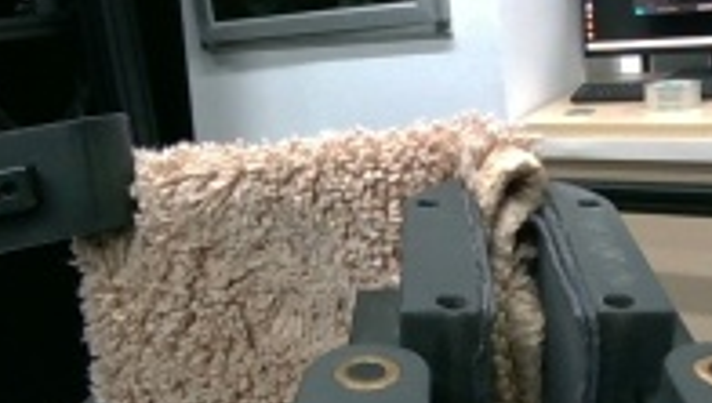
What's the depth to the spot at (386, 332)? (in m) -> roughly 0.09 m
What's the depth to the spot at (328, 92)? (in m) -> roughly 1.68 m
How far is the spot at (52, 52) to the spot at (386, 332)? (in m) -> roughly 1.69 m
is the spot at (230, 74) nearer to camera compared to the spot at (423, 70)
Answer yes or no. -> no
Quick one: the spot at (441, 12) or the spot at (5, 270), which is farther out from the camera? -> the spot at (5, 270)
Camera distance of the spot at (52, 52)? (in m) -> roughly 1.64 m
